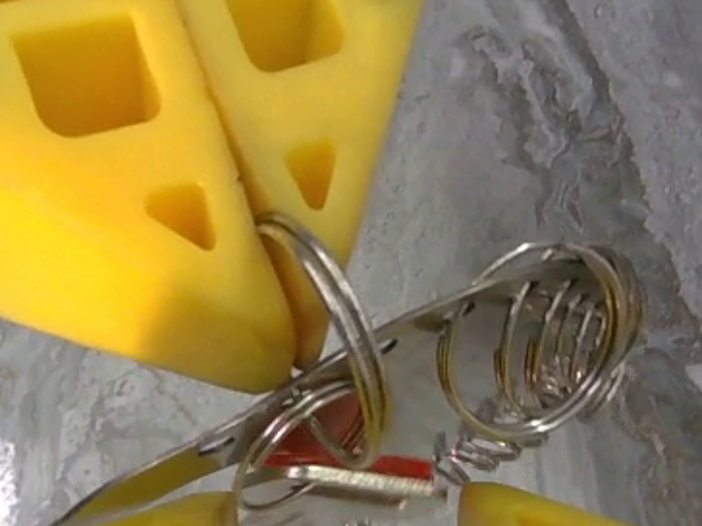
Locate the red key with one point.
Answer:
[398, 469]

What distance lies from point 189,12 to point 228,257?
0.90 inches

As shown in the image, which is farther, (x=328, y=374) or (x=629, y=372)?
(x=629, y=372)

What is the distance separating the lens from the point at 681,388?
0.301 metres

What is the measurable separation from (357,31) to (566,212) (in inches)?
11.50

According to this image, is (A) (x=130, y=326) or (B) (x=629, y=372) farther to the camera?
(B) (x=629, y=372)

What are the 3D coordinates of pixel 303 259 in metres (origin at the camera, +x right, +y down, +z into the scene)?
(-0.004, 0.000, 0.066)

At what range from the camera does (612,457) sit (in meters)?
0.283

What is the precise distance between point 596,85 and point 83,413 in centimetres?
29.7

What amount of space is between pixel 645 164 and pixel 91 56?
13.55 inches

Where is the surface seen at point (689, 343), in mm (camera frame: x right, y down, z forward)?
(140, 33, 312)

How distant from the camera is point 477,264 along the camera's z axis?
0.329 metres

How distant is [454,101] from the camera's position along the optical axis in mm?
384

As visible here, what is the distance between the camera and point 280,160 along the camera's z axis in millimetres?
67

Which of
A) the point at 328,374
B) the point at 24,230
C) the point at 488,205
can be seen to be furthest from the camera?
the point at 488,205

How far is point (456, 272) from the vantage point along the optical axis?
0.326 meters

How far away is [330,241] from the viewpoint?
0.224ft

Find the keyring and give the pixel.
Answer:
[346, 307]

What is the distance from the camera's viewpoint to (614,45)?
0.415 metres
